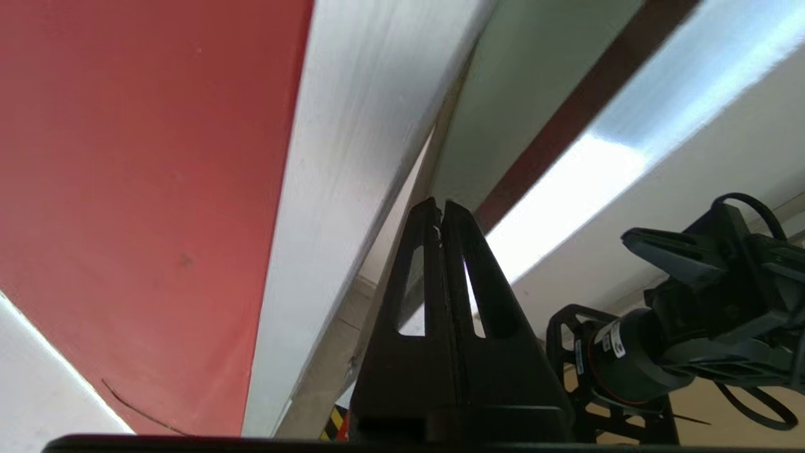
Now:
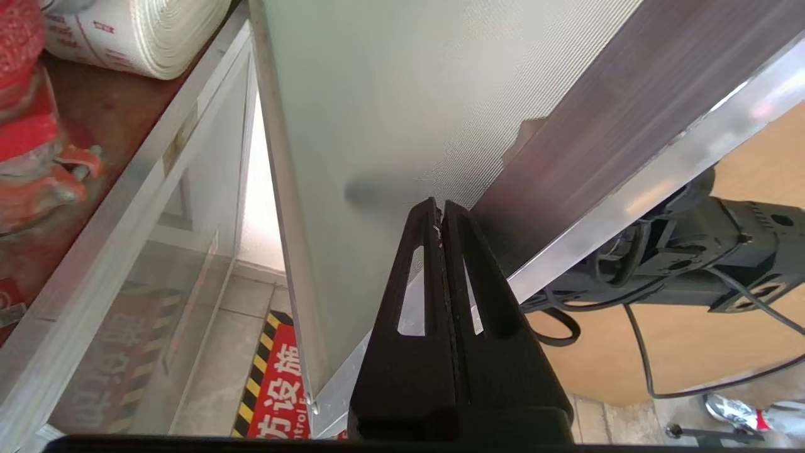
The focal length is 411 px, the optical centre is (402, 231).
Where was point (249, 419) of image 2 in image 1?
[337, 421]
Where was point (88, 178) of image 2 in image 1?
hidden
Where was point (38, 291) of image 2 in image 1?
hidden
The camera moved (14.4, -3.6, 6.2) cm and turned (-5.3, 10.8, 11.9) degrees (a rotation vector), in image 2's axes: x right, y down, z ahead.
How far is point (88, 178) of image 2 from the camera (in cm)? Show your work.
In image 1: hidden, so can't triangulate
Depth by eye ~ 37.8 cm
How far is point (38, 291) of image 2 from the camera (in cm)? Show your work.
In image 1: hidden, so can't triangulate
Depth by eye ~ 32.1 cm
